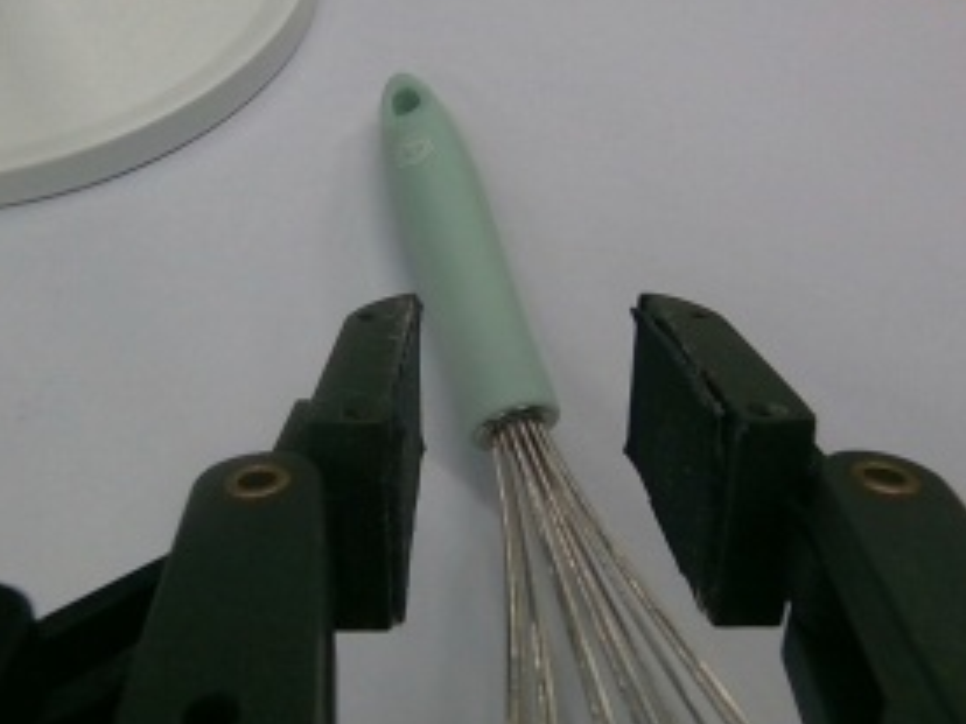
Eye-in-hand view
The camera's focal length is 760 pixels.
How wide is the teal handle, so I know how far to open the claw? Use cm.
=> 2.2 centimeters.
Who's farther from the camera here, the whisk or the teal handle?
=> The teal handle.
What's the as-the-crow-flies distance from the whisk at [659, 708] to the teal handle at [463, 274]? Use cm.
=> 10.1 centimeters.
